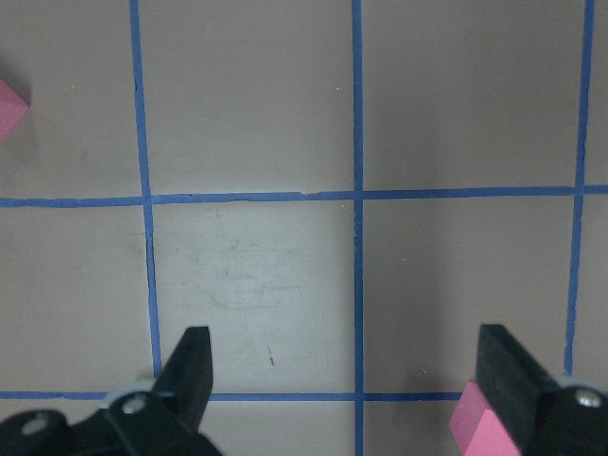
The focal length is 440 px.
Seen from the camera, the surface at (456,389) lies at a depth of 51.2 cm.
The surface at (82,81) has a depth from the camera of 48.4 cm.
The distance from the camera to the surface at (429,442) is 52.1 cm.
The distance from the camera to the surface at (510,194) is 48.2 cm.
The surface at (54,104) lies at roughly 48.8 cm from the camera.
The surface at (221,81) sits 47.8 cm from the camera.
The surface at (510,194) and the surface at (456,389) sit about 23.0 cm from each other.
